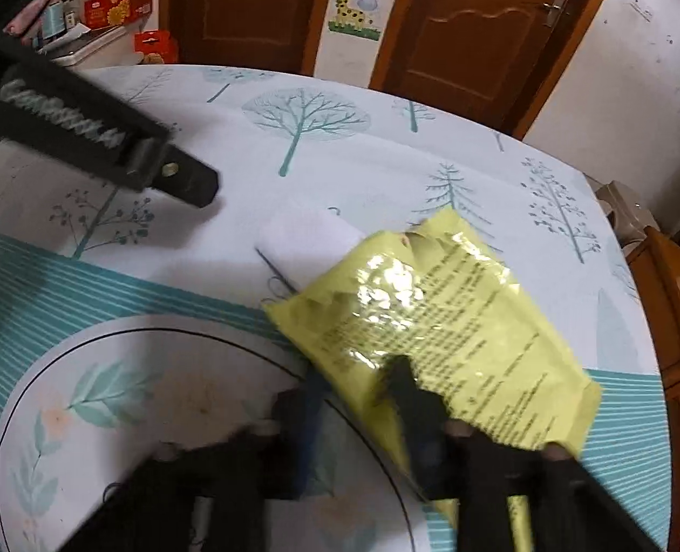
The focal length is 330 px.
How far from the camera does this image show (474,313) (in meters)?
0.13

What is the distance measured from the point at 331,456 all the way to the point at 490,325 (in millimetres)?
87

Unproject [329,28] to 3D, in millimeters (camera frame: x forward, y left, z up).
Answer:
(1248, 68, 1172)

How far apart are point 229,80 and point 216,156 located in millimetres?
123

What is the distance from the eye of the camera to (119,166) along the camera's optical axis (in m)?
0.07

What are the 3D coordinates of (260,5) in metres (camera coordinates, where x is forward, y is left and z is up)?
(1.270, 0.441, 1.424)

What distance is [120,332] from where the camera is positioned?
12.1 cm

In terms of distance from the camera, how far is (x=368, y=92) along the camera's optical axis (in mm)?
276

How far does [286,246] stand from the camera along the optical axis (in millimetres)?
161

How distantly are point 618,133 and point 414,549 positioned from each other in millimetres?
2319

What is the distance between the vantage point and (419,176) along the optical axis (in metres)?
0.21

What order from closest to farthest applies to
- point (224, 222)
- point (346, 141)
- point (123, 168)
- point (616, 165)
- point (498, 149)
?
point (123, 168) < point (224, 222) < point (346, 141) < point (498, 149) < point (616, 165)

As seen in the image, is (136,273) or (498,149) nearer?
(136,273)

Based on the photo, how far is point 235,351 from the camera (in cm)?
12.8

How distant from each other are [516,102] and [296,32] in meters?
1.30

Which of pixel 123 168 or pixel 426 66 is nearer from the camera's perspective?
pixel 123 168

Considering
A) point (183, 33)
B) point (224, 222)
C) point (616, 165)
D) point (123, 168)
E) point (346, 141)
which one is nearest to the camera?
point (123, 168)

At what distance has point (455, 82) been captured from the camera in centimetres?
154.1

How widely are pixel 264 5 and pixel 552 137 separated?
5.871 feet

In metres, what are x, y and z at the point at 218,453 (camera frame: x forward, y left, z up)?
(0.070, 0.031, -0.044)

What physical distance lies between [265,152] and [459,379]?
0.567 ft

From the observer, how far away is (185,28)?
135.0cm

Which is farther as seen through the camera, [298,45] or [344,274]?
[298,45]
